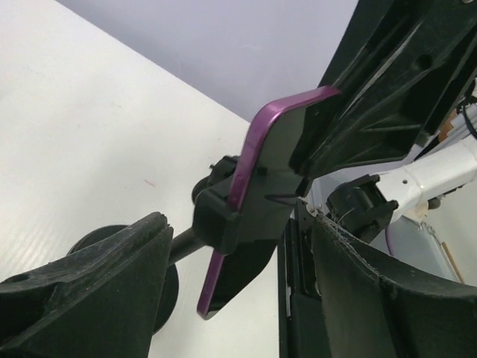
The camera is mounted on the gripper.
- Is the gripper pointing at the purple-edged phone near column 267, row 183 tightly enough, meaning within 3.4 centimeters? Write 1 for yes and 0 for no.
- 1
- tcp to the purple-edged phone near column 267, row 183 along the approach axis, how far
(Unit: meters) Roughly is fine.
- Roughly 0.01 meters.
